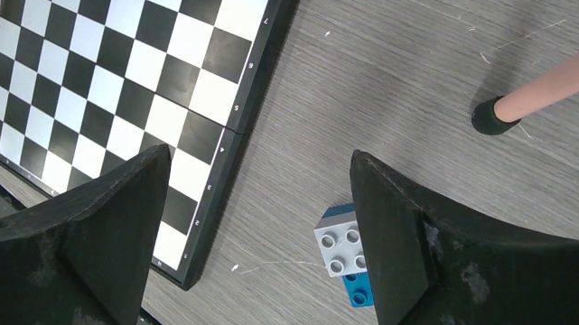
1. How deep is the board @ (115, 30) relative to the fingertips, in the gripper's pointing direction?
16.6 cm.
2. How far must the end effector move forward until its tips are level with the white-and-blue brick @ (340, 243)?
0.7 cm.
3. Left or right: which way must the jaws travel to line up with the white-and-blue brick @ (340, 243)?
Right.
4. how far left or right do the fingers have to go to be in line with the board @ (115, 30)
Left by 11.7 cm.
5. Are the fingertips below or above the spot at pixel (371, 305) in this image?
Above.
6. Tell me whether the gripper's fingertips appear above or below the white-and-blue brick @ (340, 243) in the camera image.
Above.
